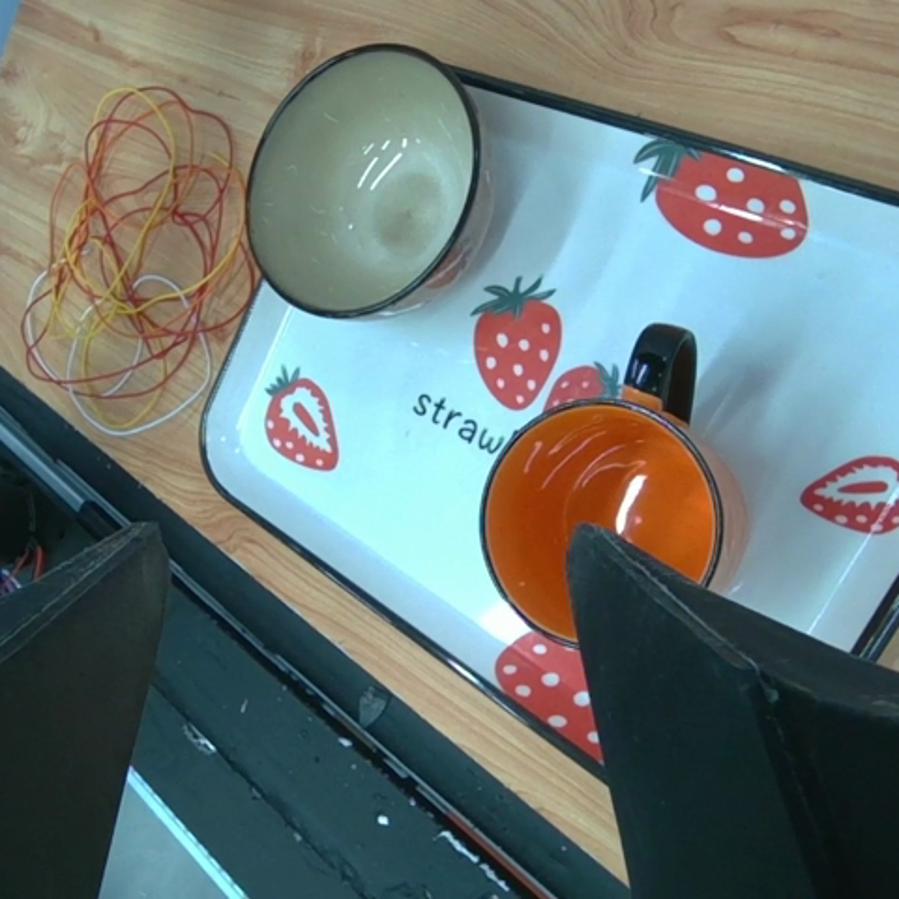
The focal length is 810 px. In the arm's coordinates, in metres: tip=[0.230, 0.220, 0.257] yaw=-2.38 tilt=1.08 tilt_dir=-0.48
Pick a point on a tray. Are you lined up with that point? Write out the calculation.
Tray: at (879, 319)
Where the gripper would land if lowered straight down: (662, 533)
Offset right in the image ≈ 0.088 m
Offset up in the image ≈ 0.085 m
Image right, in the arm's axes = (cos(yaw), sin(yaw)) = (cos(-2.38), sin(-2.38)) = (-0.724, -0.690)
Image up, in the arm's axes = (-sin(yaw), cos(yaw)) = (0.690, -0.724)
Move = offset right × image right + offset up × image up = 0.088 × (-0.724, -0.690) + 0.085 × (0.690, -0.724) = (-0.005, -0.122) m
New position = tip + move = (0.230, 0.220) + (-0.005, -0.122) = (0.225, 0.098) m
Distance to move = √((-0.005)² + (-0.122)²) = 0.122 m
Lined up (within 0.02 m)? 0.122 ≥ 0.02, so no
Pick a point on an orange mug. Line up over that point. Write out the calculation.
Orange mug: at (607, 467)
Where the gripper would land if lowered straight down: (662, 533)
Offset right in the image ≈ -0.018 m
Offset up in the image ≈ 0.029 m
Image right, in the arm's axes = (cos(yaw), sin(yaw)) = (cos(-2.38), sin(-2.38)) = (-0.724, -0.690)
Image up, in the arm's axes = (-sin(yaw), cos(yaw)) = (0.690, -0.724)
Move = offset right × image right + offset up × image up = -0.018 × (-0.724, -0.690) + 0.029 × (0.690, -0.724) = (0.033, -0.009) m
New position = tip + move = (0.230, 0.220) + (0.033, -0.009) = (0.263, 0.211) m
Distance to move = √(0.033² + (-0.009)²) = 0.034 m
Lined up already (within 0.02 m)? 0.034 ≥ 0.02, so no
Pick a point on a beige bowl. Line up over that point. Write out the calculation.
Beige bowl: at (369, 191)
Where the gripper would land if lowered straight down: (662, 533)
Offset right in the image ≈ -0.137 m
Offset up in the image ≈ 0.182 m
Image right, in the arm's axes = (cos(yaw), sin(yaw)) = (cos(-2.38), sin(-2.38)) = (-0.724, -0.690)
Image up, in the arm's axes = (-sin(yaw), cos(yaw)) = (0.690, -0.724)
Move = offset right × image right + offset up × image up = -0.137 × (-0.724, -0.690) + 0.182 × (0.690, -0.724) = (0.225, -0.037) m
New position = tip + move = (0.230, 0.220) + (0.225, -0.037) = (0.455, 0.183) m
Distance to move = √(0.225² + (-0.037)²) = 0.228 m
Lined up already (within 0.02 m)? 0.228 ≥ 0.02, so no
